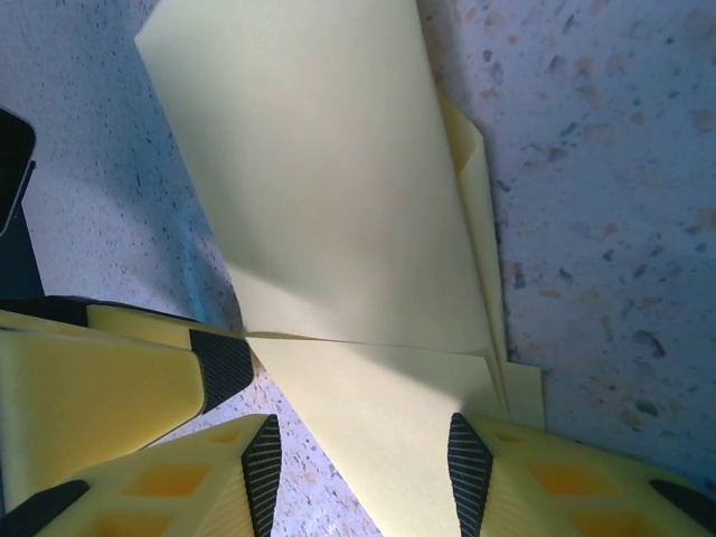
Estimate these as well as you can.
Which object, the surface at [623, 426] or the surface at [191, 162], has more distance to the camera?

The surface at [191, 162].

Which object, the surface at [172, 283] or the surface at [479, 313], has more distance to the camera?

The surface at [172, 283].

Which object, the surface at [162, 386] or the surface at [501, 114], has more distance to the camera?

The surface at [162, 386].

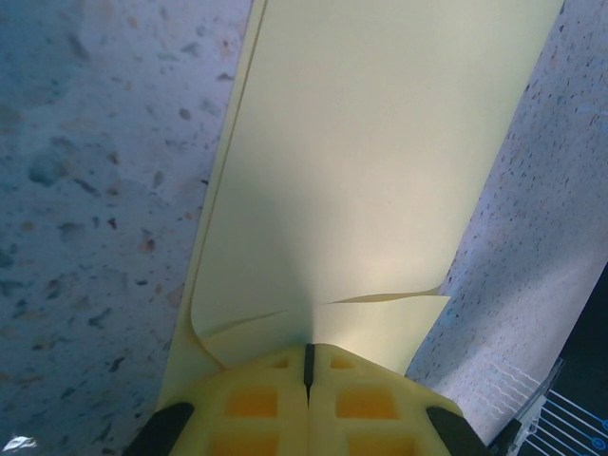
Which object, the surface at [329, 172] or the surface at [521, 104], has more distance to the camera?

The surface at [521, 104].

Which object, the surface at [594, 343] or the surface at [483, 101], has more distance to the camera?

The surface at [594, 343].

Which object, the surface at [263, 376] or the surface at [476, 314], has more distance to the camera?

The surface at [476, 314].

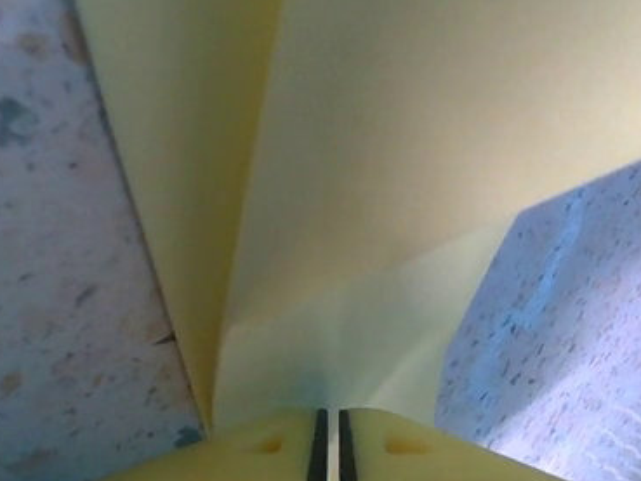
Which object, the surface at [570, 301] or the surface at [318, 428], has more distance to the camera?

The surface at [570, 301].

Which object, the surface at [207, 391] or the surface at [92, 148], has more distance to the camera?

The surface at [207, 391].

